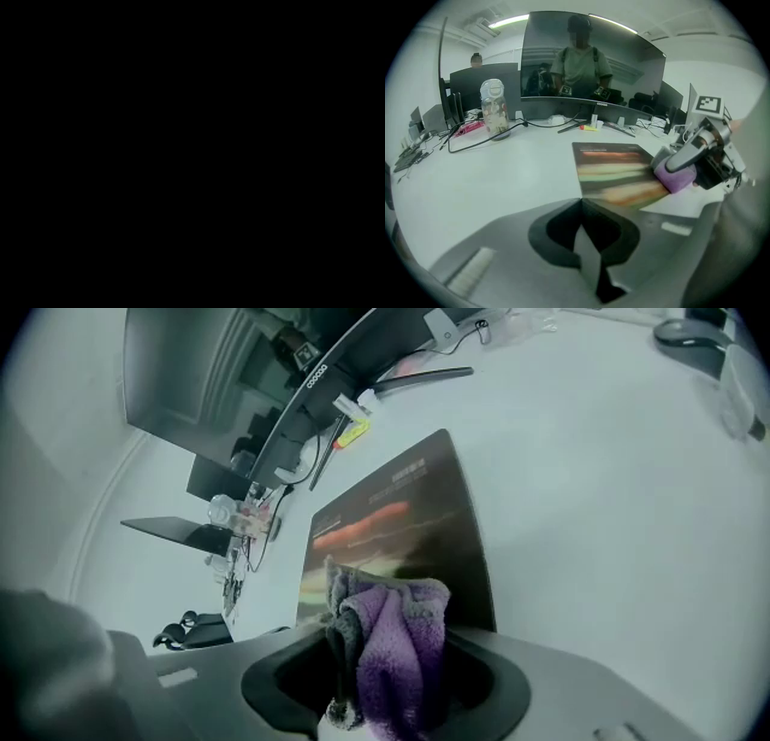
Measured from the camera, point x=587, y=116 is 47 cm away.
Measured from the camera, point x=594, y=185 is 14 cm away.
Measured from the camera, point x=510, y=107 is 36 cm away.
